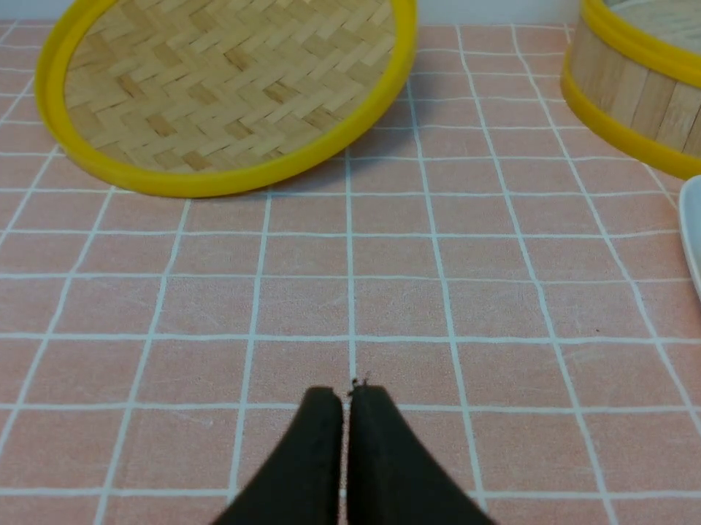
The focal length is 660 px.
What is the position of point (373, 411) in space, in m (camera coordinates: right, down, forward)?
(0.004, 0.023, 0.103)

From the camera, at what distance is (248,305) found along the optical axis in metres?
0.319

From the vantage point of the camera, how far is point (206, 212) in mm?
371

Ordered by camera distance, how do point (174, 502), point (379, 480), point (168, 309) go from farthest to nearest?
point (168, 309)
point (174, 502)
point (379, 480)

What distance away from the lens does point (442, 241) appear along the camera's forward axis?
0.365 metres

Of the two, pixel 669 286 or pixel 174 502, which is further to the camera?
pixel 669 286

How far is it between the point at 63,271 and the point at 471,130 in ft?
0.914

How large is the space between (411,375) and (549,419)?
6.0cm

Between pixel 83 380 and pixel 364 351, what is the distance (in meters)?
0.123

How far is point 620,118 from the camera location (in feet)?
1.435

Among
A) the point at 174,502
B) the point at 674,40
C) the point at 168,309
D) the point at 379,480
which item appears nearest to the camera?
the point at 379,480

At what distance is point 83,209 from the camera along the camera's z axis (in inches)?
14.40

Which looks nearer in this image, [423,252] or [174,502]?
[174,502]

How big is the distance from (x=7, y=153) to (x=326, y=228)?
20.5cm

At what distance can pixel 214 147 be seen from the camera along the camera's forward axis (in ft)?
1.311

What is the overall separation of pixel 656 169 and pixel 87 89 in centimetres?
37.1

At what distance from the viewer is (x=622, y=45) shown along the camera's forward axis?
1.373 ft

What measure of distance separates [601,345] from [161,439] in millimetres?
203

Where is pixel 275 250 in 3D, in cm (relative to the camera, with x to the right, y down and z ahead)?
(-4.0, -0.6, 35.1)

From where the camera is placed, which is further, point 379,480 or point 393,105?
point 393,105

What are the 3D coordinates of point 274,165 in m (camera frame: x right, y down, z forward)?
(-0.043, -0.056, 0.378)

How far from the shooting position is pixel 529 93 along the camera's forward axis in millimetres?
500

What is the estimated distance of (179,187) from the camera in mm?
374
